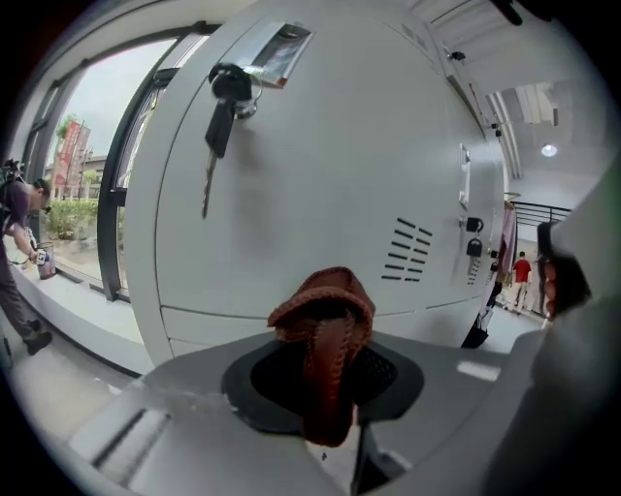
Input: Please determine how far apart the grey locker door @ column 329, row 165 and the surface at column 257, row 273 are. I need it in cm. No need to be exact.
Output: 9 cm
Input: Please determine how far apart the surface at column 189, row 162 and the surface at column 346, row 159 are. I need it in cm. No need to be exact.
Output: 10 cm
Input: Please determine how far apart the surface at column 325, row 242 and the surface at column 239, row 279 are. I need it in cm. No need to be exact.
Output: 6 cm
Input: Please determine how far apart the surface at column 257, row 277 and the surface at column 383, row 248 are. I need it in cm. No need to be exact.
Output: 10 cm
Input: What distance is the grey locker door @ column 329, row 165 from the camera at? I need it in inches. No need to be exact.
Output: 4 in
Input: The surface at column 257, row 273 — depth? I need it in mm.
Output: 91 mm
